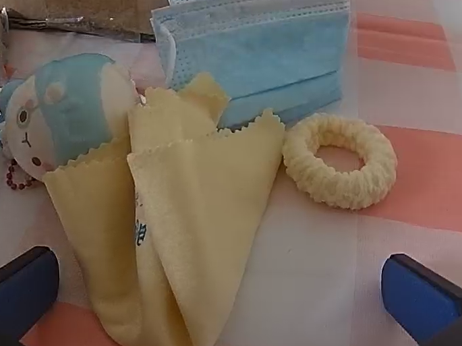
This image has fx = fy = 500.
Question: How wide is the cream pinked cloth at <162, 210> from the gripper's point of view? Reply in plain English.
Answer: 66 mm or so.

